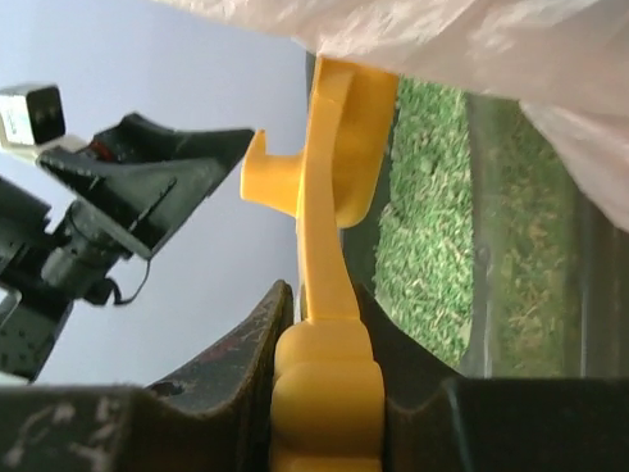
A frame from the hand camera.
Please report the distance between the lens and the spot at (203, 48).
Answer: 32 inches.
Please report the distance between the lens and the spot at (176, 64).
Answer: 32 inches.
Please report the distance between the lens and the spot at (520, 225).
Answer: 6 inches.
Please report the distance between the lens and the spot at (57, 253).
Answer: 16 inches.
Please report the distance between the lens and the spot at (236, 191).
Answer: 33 inches.
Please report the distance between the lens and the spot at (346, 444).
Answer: 3 inches.
